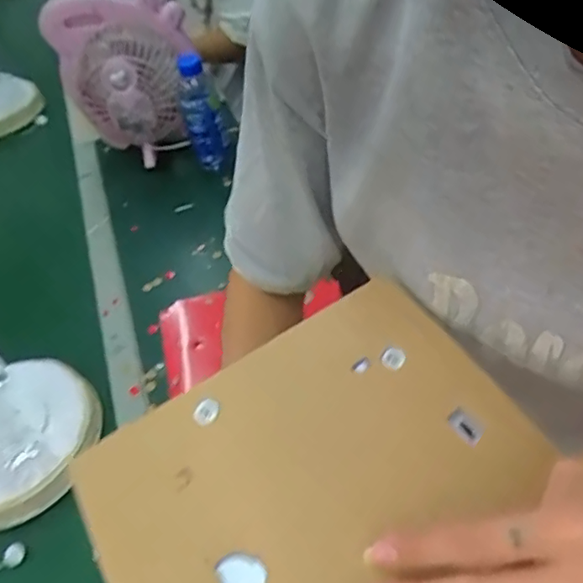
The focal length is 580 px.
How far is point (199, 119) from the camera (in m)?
0.972
